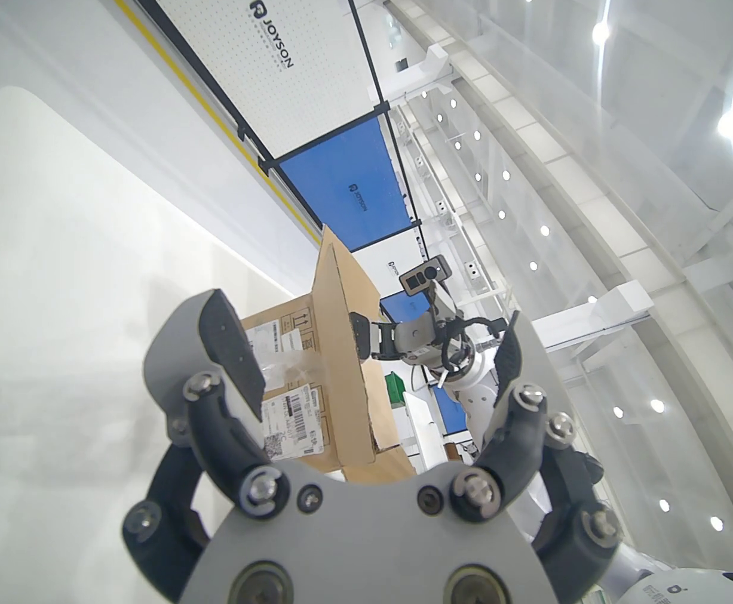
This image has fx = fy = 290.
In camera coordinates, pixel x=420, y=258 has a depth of 13 feet.
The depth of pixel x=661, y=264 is 12 feet.
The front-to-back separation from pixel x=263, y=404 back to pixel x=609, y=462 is 15 feet.
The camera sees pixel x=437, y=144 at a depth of 24 feet.
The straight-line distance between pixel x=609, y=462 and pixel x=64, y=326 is 24 feet.
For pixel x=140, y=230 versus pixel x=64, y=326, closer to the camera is pixel x=64, y=326.
